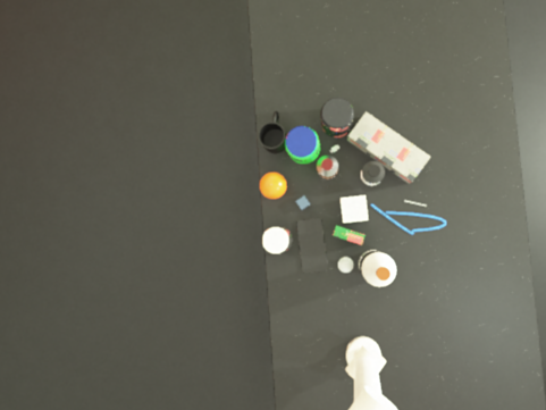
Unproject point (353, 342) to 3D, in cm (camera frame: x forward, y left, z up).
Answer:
(141.5, -20.8, -35.1)

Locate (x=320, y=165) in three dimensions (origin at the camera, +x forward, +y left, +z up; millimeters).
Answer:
(1384, -121, 101)

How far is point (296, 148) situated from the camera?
4.500ft

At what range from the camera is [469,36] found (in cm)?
144.8

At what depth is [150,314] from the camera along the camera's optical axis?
2.171m

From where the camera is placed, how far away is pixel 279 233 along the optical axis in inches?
54.28

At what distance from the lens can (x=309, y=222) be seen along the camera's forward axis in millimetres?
1465

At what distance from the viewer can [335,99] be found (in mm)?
1344

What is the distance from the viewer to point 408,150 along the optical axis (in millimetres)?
1386

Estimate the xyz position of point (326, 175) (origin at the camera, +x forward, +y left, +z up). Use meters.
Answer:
(1.394, -0.137, 0.076)

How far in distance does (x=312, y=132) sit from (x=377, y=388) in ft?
2.072

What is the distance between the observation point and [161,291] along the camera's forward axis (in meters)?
2.170

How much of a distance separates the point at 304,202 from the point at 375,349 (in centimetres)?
41.5

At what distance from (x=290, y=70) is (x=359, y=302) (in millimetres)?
651

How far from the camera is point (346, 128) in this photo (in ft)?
4.525
